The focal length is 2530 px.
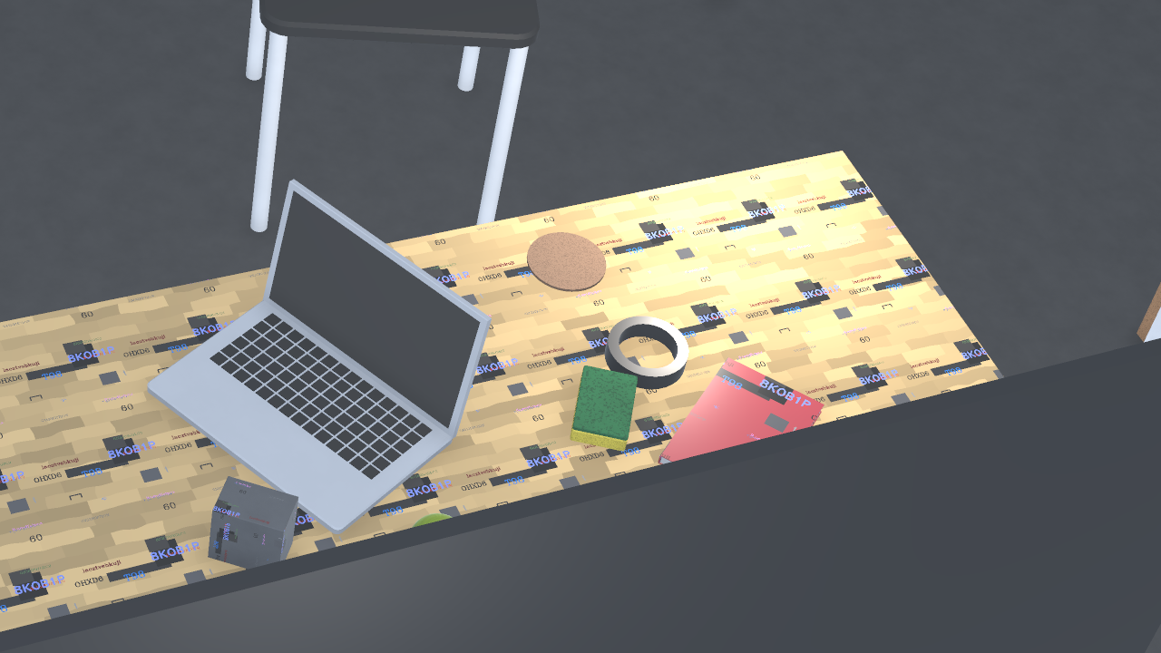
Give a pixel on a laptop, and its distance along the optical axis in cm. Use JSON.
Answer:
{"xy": [333, 367], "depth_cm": 309.4}

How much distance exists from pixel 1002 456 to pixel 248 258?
6.085 ft

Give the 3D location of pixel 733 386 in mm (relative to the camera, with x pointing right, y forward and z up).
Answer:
(192, 3181, -76)

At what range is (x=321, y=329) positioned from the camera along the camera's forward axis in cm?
311.0

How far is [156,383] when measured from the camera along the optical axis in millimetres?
3030

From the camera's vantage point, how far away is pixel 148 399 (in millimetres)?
3026

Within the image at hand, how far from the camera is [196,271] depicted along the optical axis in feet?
13.586

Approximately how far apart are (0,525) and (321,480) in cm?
37.1

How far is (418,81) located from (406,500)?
66.82 inches

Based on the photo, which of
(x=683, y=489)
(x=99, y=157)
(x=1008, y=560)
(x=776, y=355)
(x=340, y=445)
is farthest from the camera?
(x=99, y=157)

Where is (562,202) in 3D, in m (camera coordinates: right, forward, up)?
(-0.031, 4.398, 0.215)

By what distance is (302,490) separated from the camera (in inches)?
116.34

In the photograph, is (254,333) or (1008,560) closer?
(1008,560)

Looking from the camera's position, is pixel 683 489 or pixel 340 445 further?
pixel 340 445

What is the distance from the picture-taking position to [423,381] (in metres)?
3.038

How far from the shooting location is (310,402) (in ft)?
10.006

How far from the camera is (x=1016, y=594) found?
287.9 cm

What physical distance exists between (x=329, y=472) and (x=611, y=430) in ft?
1.151
